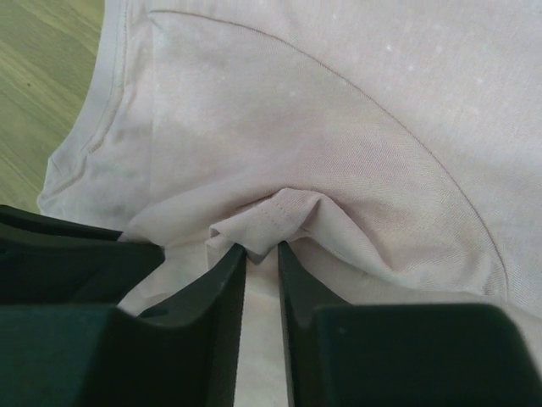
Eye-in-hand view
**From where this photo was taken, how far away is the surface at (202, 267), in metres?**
0.193

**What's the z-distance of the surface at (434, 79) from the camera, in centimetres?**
14.1

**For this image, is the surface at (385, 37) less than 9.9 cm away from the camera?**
no

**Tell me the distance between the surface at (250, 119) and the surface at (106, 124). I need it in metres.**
0.107

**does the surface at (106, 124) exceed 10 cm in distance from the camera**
yes

